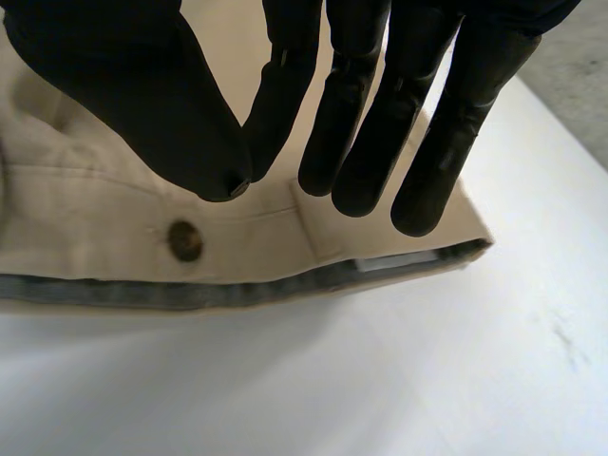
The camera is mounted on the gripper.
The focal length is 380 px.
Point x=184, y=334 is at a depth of 0.177 metres.
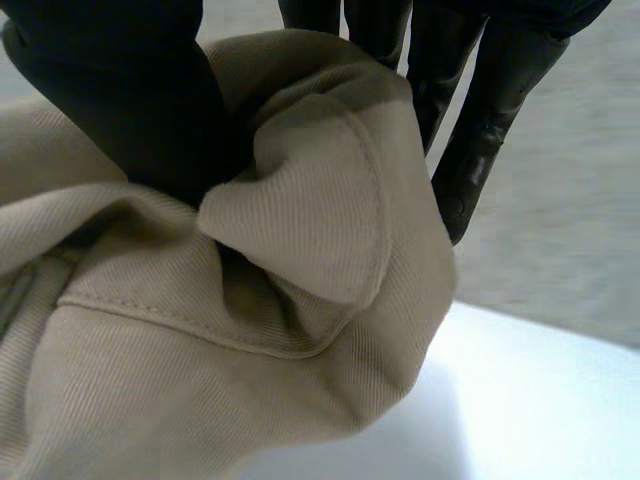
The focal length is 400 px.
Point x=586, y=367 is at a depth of 0.351 metres.
